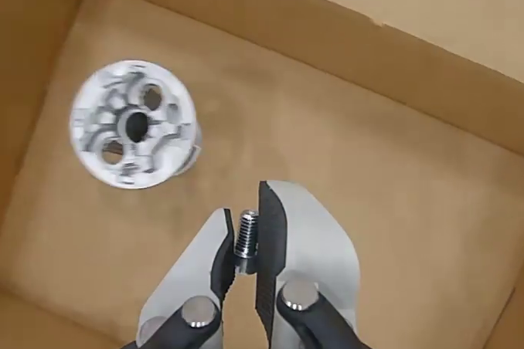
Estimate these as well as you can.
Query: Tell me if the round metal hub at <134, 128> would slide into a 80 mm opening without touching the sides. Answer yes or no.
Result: yes
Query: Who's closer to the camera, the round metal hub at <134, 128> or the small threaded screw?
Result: the small threaded screw
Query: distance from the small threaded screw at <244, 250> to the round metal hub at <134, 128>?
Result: 85 mm
